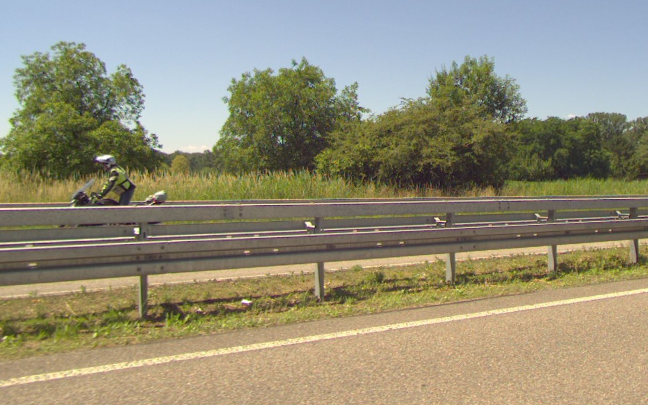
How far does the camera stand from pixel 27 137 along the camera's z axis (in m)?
45.0

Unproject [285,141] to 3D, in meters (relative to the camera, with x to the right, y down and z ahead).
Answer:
(-3.35, -5.10, 50.56)

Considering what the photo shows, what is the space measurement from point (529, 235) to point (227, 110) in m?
49.6

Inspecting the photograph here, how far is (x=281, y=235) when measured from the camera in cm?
638

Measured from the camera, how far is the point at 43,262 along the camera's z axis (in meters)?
5.37

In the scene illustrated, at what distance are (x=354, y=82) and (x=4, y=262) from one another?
4879cm

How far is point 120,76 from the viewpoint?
1991 inches

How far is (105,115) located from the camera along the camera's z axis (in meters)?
48.6

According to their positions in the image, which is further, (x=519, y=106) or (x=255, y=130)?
(x=255, y=130)

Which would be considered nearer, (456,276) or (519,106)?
(456,276)

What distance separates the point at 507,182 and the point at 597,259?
21400 mm

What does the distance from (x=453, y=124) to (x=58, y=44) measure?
33.5 m

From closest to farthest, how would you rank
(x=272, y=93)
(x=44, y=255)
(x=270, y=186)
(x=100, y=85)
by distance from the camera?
1. (x=44, y=255)
2. (x=270, y=186)
3. (x=100, y=85)
4. (x=272, y=93)

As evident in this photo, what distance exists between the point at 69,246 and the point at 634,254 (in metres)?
8.76

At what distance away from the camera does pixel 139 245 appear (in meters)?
5.74

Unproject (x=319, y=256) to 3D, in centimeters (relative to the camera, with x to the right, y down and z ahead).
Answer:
(-4, 57, 659)

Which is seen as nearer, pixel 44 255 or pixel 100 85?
pixel 44 255

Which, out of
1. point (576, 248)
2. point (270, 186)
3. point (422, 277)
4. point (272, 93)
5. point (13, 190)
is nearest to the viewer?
point (422, 277)

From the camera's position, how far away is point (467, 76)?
3427cm

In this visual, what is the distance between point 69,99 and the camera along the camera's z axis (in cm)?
4682

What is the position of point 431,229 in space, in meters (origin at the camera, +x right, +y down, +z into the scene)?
(1.36, 0.33, 7.35)

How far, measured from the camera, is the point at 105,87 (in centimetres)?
4996

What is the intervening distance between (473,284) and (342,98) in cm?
4628
